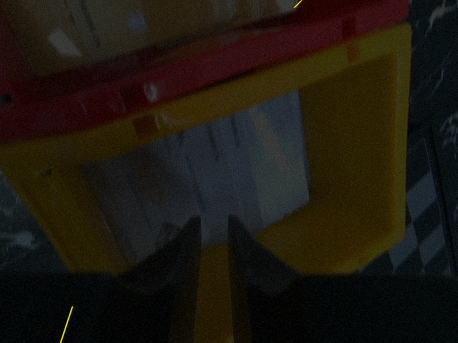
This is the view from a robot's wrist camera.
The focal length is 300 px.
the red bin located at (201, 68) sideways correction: 0.004m to the left.
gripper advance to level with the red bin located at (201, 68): 0.012m.
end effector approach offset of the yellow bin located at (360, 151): 0.038m.
